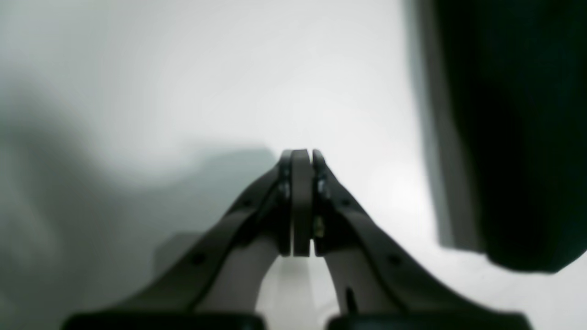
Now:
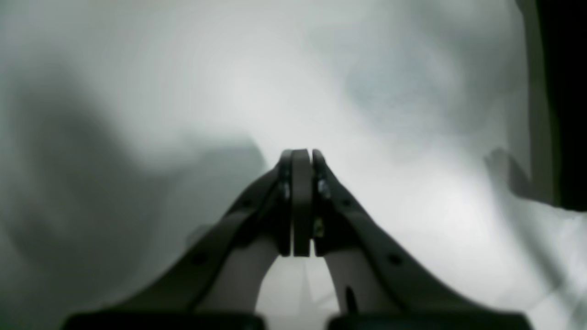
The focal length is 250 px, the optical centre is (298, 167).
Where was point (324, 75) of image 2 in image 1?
[203, 155]
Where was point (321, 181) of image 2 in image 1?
on the gripper
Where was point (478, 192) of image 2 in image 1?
hidden
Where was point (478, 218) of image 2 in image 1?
hidden
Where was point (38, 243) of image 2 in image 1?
out of view
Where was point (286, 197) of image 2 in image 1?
on the gripper
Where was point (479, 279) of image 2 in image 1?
out of view
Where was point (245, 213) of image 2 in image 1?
on the gripper
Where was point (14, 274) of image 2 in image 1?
out of view
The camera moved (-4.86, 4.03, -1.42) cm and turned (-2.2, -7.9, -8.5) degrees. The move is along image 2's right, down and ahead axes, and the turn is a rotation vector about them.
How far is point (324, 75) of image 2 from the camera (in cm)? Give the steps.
Match in image 1: (203, 155)
Lens distortion: small
With the camera's turn undone = (203, 155) rotated by (2.2, 7.9, 8.5) degrees = (244, 135)
Parallax in x = 244 − 324 = -80 px
Pixels from centre = 244 − 298 = -54 px
Depth = (focal length × move right − pixels from centre × move ahead) / parallax = (250 × (-4.86) − (-54) × (-1.42)) / (-80) = (-1215 − 76.68) / (-80) = -1291.68 / (-80) = 16.1 cm
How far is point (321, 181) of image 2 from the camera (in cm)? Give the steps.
Match in image 1: it moves with the camera, so can't triangulate
Estimated depth ≈ 9.7 cm
